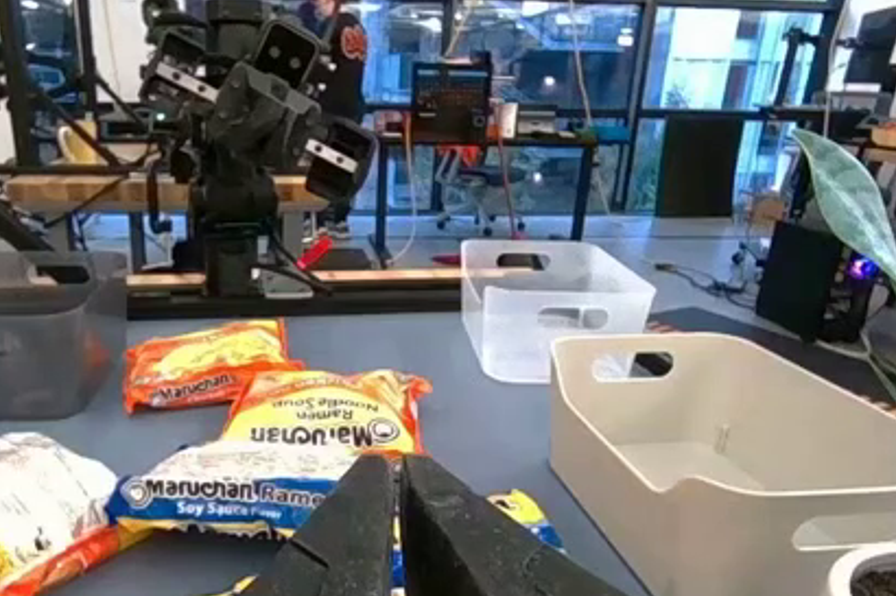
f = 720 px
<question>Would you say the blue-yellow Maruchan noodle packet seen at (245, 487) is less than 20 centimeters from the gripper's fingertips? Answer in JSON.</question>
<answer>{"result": false}</answer>
